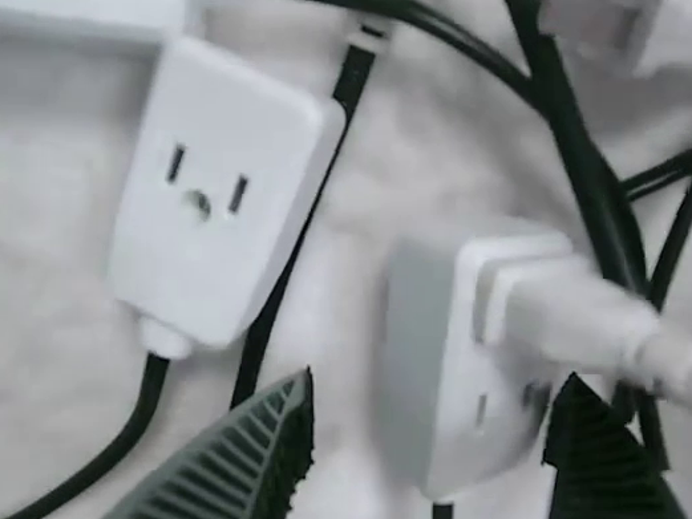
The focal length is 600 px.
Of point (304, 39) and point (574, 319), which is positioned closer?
point (574, 319)

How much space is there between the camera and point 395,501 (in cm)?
14.2

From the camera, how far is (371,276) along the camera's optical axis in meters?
0.13

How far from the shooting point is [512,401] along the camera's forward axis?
111 millimetres

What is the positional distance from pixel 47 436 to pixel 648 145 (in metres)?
0.15

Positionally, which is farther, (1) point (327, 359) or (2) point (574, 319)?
(1) point (327, 359)

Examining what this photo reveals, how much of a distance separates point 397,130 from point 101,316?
0.254 feet

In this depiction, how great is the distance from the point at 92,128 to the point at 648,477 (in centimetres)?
12.1

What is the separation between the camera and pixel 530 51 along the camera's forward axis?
101mm

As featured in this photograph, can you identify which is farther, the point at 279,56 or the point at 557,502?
the point at 279,56

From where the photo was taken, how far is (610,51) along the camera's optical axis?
100 millimetres

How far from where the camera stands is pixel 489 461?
0.378ft

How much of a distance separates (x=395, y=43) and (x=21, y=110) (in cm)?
7.8

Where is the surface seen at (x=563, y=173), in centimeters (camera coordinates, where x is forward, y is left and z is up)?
(12.1, -4.4, 1.7)

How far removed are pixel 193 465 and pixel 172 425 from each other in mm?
50

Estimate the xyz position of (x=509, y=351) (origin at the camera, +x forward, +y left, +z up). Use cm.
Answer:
(10.5, -2.9, -1.6)

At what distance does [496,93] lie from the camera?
0.12 metres

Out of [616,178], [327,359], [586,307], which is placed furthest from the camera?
[327,359]

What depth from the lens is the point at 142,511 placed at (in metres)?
0.09

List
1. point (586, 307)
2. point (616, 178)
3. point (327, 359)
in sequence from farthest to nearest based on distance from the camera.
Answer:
point (327, 359) > point (616, 178) > point (586, 307)

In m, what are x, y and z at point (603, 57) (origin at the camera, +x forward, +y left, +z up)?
(0.103, -0.044, 0.034)

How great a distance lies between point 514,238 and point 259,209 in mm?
44

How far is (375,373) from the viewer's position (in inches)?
5.30
